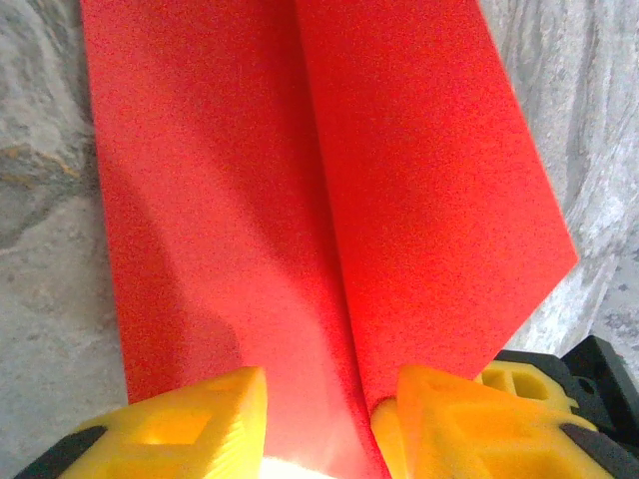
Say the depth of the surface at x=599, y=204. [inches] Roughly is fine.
Approximately 14in.
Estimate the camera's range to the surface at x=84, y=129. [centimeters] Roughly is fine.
Somewhere near 6cm.
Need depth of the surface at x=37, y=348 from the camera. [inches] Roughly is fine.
Maybe 3in.
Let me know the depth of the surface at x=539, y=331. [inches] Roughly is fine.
That's 14in.
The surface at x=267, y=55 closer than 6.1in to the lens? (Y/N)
Y
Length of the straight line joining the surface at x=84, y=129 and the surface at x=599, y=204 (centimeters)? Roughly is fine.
Estimated: 41cm.
